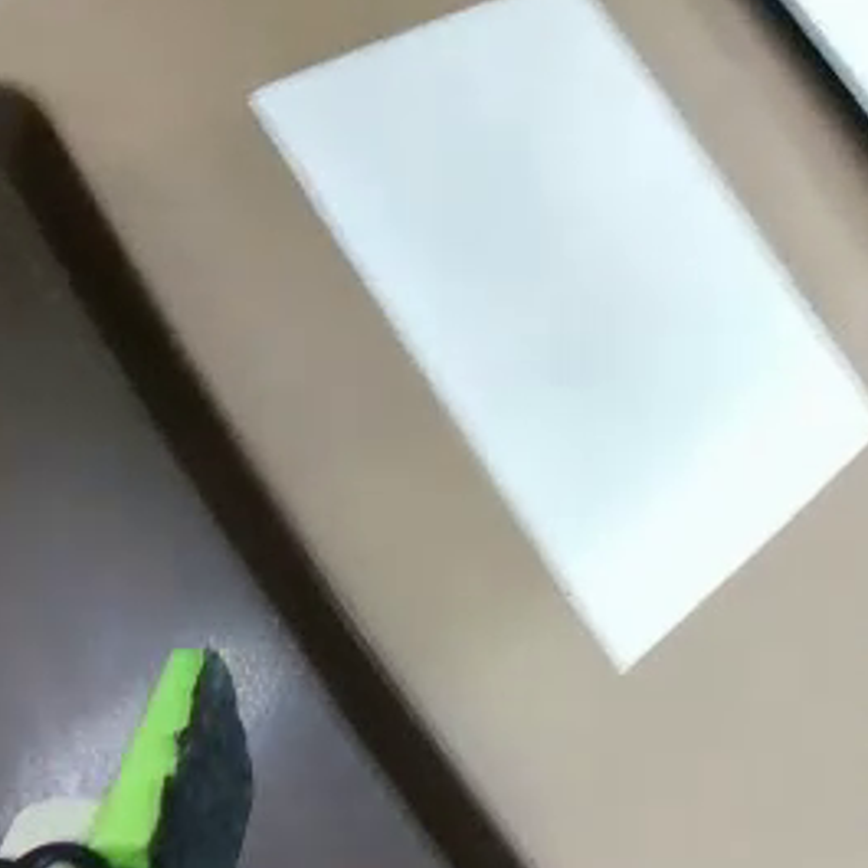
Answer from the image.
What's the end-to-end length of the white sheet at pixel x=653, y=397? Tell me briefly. About 11.8 inches.
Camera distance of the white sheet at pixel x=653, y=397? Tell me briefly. Looks like 21.6 inches.
